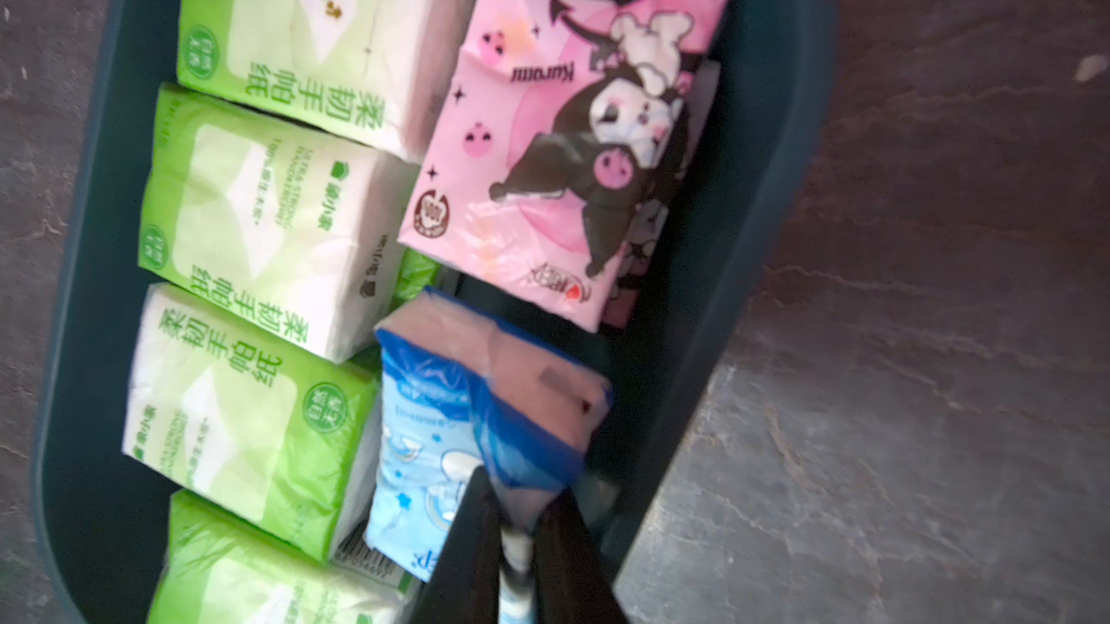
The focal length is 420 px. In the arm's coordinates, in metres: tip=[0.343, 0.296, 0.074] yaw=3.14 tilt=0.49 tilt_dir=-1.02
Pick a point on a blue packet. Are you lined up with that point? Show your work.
Blue packet: at (434, 447)
Where the gripper would land: (515, 489)
Gap right in the picture ≈ -0.018 m
Gap up in the picture ≈ 0.009 m
Picture right, in the arm's axes = (cos(yaw), sin(yaw)) = (cos(3.14), sin(3.14)) = (-1.000, 0.002)
Picture up, in the arm's axes = (-sin(yaw), cos(yaw)) = (-0.002, -1.000)
Move = gap right · picture right + gap up · picture up = -0.018 · (-1.000, 0.002) + 0.009 · (-0.002, -1.000) = (0.018, -0.009) m
Target = tip + move = (0.343, 0.296) + (0.018, -0.009) = (0.361, 0.287) m
Length of the move = √(0.018² + (-0.009)²) = 0.02012 m
Lined up (within 0.02 m)? 0.02012 ≥ 0.02, so no
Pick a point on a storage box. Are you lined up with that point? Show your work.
Storage box: at (783, 145)
Where the gripper would land: (515, 489)
Gap right in the picture ≈ 0.050 m
Gap up in the picture ≈ 0.069 m
Picture right, in the arm's axes = (cos(yaw), sin(yaw)) = (cos(3.14), sin(3.14)) = (-1.000, 0.002)
Picture up, in the arm's axes = (-sin(yaw), cos(yaw)) = (-0.002, -1.000)
Move = gap right · picture right + gap up · picture up = 0.050 · (-1.000, 0.002) + 0.069 · (-0.002, -1.000) = (-0.050, -0.069) m
Target = tip + move = (0.343, 0.296) + (-0.050, -0.069) = (0.293, 0.227) m
Length of the move = √((-0.050)² + (-0.069)²) = 0.085 m
Lined up (within 0.02 m)? 0.085 ≥ 0.02, so no
